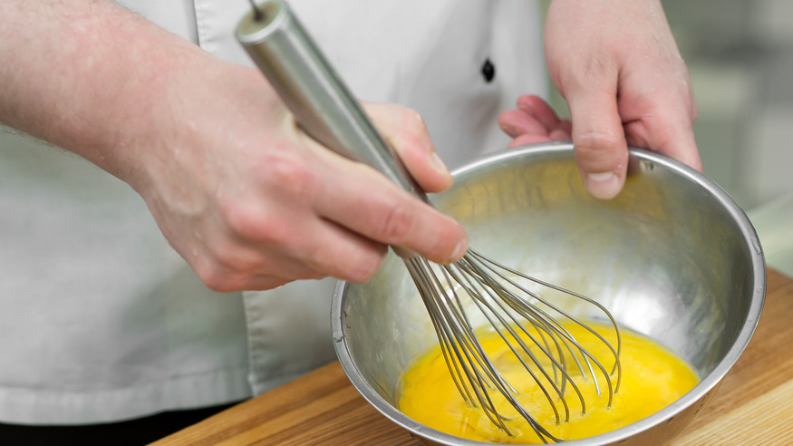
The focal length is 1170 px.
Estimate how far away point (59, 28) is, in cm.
54.4
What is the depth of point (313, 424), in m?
0.634
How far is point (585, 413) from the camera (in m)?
0.580
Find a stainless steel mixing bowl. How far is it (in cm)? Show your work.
Location: (586, 252)
Edges: (336, 350), (757, 245)
Apparent size = √((757 - 336)² + (350 - 245)²) = 434 px
Physical size ≈ 23.8 cm
Distance from the camera = focal length · physical size / apparent size = 1170 · 23.8 / 434 = 64.2 cm
